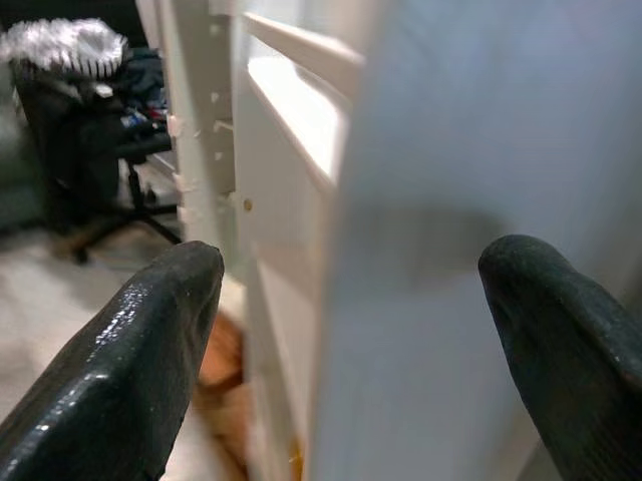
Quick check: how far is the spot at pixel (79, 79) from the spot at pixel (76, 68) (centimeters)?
Looks like 4 cm.
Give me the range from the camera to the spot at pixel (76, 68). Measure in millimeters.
It's about 1166 mm away.
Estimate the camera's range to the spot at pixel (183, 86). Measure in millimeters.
765 mm from the camera.
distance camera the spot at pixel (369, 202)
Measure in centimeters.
It's about 10 cm away.
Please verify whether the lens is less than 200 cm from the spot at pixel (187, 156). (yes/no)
yes
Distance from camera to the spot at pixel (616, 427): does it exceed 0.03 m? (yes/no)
yes
